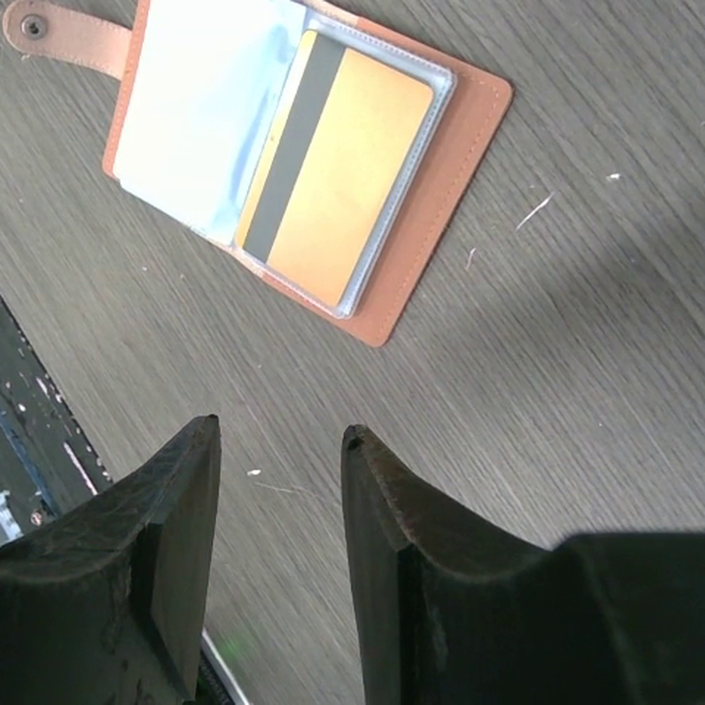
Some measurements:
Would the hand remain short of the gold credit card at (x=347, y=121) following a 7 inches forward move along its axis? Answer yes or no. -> no
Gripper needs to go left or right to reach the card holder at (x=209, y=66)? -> left
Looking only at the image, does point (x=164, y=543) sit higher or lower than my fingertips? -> lower
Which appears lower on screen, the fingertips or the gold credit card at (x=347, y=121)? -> the fingertips
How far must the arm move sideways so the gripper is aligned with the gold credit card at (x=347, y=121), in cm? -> 2.3 centimeters to the right
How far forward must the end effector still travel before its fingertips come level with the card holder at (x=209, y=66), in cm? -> about 16.5 centimeters
